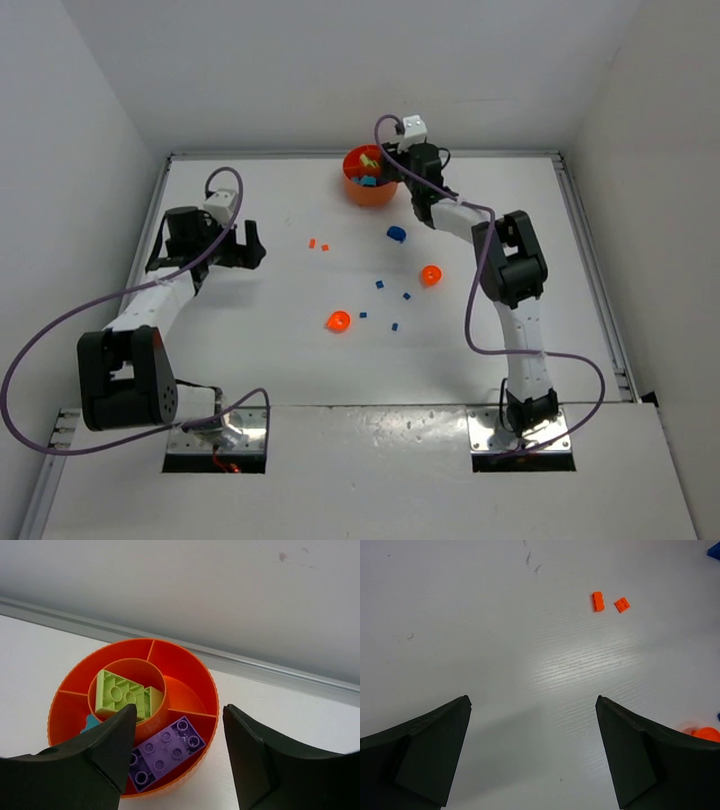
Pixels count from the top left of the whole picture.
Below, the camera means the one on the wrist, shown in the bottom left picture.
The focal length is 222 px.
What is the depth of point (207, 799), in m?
0.237
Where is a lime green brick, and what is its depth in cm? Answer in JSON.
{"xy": [121, 694], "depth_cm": 18.0}
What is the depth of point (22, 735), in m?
0.277
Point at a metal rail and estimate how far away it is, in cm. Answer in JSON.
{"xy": [270, 672], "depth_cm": 34.2}
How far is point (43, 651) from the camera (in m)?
0.346
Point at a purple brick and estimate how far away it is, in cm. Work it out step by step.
Location: (166, 753)
Edge pixels: (130, 777), (195, 728)
Span in pixels = √((195 − 130)² + (777 − 728)²) = 81 px
True span ≈ 6.2 cm
Depth = focal length × true span / span in pixels = 222 × 6.2 / 81 = 17.0 cm
